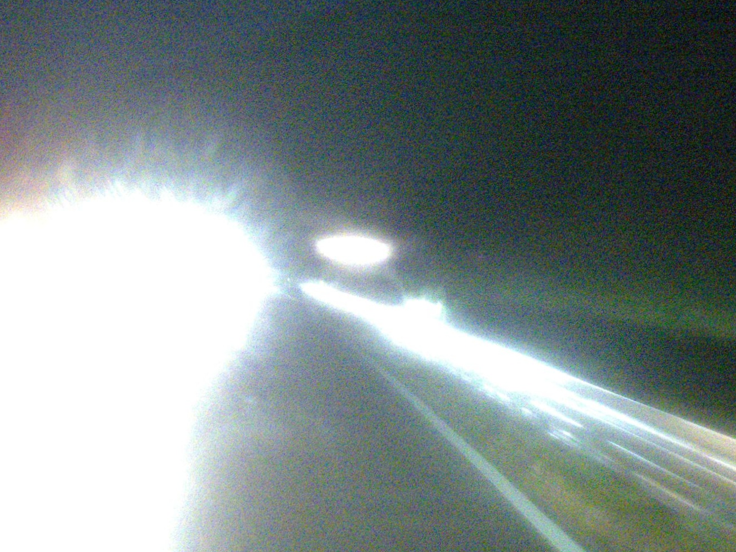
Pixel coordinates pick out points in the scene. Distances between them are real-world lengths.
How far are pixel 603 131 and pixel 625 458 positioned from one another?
26.0 metres

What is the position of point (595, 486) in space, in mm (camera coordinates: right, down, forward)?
(1517, 1397, 12980)

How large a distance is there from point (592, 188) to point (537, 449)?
2434cm

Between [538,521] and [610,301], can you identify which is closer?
[538,521]

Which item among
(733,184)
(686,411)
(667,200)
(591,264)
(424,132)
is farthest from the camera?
(424,132)

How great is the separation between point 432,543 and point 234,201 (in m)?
68.1

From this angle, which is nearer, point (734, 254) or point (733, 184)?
point (734, 254)

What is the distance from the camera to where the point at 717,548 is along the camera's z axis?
31.7 feet

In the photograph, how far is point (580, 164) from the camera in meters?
41.6

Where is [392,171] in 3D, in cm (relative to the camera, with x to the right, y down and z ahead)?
(101, -423, 7874)

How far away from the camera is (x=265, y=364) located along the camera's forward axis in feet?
258

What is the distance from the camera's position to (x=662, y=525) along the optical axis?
1069cm

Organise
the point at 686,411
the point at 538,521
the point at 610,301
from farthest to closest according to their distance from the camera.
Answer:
the point at 610,301, the point at 686,411, the point at 538,521

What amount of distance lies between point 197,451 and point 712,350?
19.3 feet

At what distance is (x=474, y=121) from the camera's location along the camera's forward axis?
78266 millimetres

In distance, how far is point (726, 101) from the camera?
32.0 m

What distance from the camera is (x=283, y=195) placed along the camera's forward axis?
7870cm

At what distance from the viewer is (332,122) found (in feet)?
258

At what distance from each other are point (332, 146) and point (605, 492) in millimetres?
66646

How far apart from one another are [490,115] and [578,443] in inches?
2516

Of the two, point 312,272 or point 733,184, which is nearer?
point 733,184

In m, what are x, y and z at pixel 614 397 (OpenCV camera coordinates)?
(2.64, 1.28, 20.72)

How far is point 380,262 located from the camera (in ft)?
259
